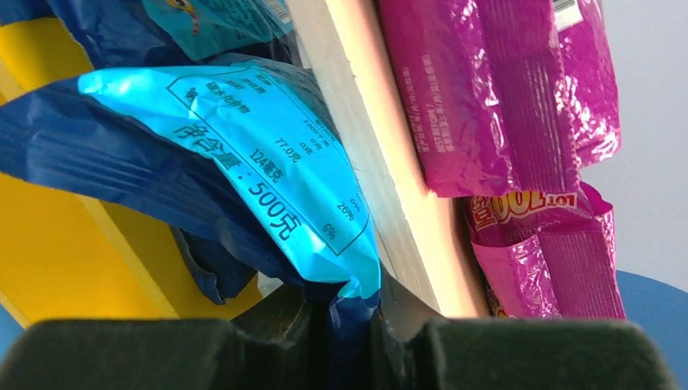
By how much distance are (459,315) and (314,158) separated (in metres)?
0.100

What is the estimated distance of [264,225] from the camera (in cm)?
8.7

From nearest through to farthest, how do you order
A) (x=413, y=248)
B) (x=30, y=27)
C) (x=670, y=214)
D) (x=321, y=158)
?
(x=321, y=158) → (x=413, y=248) → (x=30, y=27) → (x=670, y=214)

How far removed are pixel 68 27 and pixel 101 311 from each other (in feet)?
0.723

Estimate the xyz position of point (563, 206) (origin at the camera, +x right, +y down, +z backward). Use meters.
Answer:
(0.095, 0.005, -0.160)

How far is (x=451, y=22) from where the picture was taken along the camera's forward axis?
113mm

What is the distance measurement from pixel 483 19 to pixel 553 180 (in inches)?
2.12

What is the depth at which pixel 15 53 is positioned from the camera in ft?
0.476

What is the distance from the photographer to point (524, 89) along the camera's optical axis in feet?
0.369

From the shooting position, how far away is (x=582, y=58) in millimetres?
115

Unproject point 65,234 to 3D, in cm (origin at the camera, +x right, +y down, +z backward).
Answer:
(-20.0, 2.9, -26.6)

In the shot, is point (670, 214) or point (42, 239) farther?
point (670, 214)

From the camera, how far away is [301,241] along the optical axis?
0.088m

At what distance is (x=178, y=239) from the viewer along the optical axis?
0.181 metres

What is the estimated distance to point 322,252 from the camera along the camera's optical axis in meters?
0.090

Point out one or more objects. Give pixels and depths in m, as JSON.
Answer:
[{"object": "bright blue candy bag", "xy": [235, 139], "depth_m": 0.089}]

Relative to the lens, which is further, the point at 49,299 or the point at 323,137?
the point at 49,299

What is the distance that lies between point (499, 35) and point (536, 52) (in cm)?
1.2
